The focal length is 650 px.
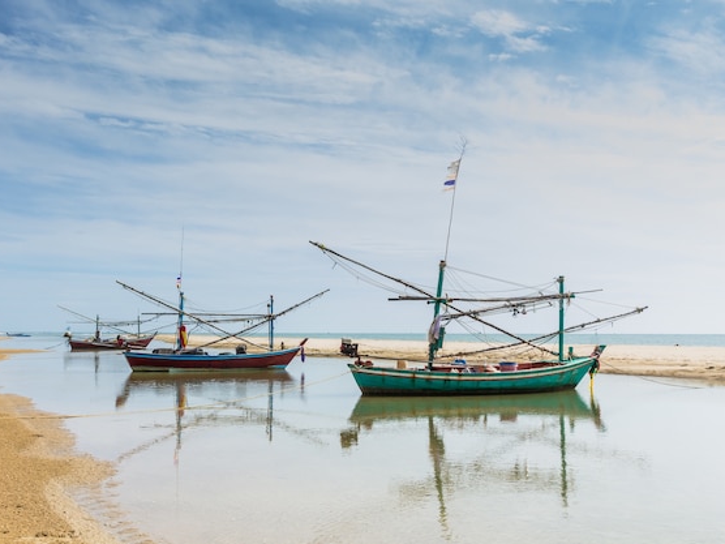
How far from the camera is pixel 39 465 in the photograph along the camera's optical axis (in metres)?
15.4

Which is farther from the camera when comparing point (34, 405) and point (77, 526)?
point (34, 405)

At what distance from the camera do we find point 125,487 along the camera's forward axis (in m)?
14.0

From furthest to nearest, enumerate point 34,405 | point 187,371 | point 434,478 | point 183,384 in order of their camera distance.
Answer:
1. point 187,371
2. point 183,384
3. point 34,405
4. point 434,478

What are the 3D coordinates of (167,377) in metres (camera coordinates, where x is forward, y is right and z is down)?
(45.65, -13.86, 7.53)

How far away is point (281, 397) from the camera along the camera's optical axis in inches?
1306

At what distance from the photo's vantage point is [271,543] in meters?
10.7

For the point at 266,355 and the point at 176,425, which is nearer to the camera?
the point at 176,425

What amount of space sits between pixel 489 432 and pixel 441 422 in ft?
8.74

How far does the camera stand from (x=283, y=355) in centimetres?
5087

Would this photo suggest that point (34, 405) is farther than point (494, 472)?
Yes

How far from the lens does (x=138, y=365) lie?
47.2 meters

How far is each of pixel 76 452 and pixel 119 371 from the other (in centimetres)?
3430

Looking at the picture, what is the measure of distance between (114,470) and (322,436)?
24.8 feet

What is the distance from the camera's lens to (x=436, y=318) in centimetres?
3313

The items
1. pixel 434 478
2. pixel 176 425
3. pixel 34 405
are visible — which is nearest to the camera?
pixel 434 478

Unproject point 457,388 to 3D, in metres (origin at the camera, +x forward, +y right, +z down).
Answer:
(32.27, 4.71, 5.80)

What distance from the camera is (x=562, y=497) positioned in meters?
13.9

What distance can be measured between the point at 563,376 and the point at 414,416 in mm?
12852

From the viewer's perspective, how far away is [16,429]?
20105mm

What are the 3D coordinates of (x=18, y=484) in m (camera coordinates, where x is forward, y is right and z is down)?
(13.34, -7.16, 4.44)

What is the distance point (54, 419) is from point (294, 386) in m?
17.3

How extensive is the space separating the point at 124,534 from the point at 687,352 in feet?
239
